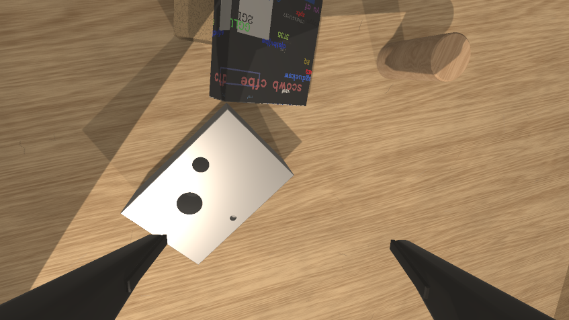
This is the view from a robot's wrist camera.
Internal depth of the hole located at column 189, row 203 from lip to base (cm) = 3
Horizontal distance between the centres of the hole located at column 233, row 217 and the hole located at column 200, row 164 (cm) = 6
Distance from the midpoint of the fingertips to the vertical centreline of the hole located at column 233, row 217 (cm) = 6
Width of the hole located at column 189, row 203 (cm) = 2
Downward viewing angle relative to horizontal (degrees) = 67
